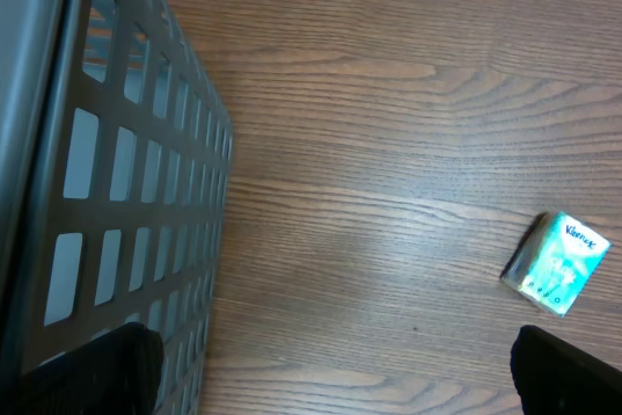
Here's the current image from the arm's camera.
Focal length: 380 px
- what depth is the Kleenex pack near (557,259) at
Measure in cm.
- 30.6 centimeters
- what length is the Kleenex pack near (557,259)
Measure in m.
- 0.076 meters
